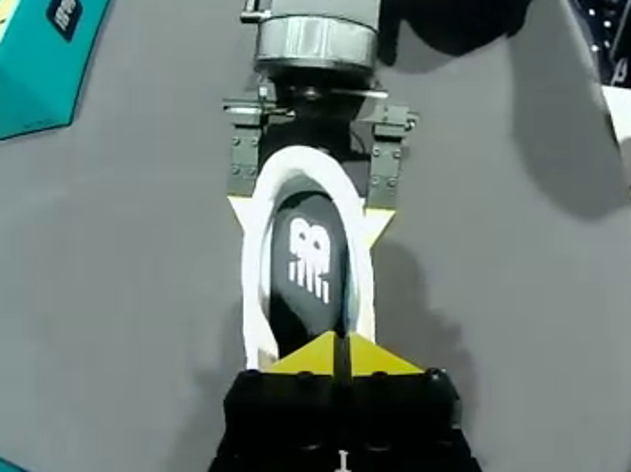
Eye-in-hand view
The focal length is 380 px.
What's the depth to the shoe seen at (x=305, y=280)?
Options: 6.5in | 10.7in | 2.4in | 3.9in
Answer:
10.7in
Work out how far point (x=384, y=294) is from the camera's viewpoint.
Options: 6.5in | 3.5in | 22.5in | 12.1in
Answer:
12.1in
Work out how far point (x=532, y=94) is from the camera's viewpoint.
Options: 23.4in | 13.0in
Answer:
13.0in
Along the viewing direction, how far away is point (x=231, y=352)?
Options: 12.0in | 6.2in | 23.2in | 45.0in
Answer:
12.0in
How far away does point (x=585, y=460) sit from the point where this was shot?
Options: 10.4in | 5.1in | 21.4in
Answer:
10.4in
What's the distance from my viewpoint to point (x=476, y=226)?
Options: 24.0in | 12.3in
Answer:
12.3in
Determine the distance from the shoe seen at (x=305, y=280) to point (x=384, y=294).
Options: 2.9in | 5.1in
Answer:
2.9in
